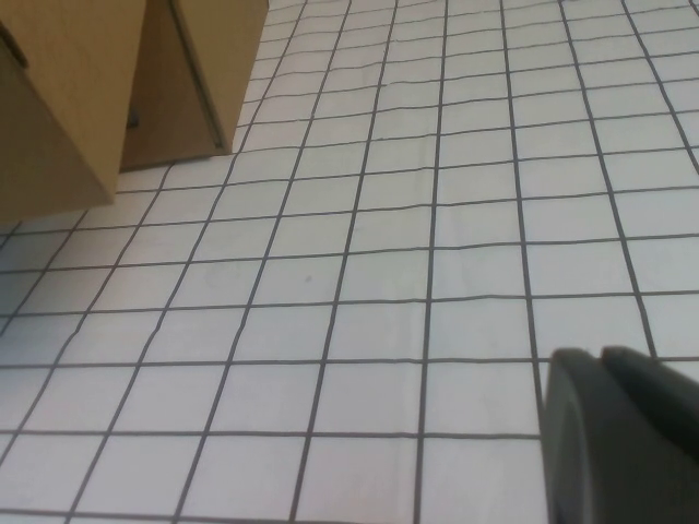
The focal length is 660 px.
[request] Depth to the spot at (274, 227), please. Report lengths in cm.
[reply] 40.5 centimetres
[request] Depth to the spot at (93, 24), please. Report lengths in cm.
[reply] 27.4 centimetres
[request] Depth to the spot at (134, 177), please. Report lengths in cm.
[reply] 48.3 centimetres
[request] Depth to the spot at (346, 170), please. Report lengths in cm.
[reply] 43.7 centimetres
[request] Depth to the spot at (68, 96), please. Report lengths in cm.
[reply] 24.2 centimetres
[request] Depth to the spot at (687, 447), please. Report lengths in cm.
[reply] 8.3 centimetres
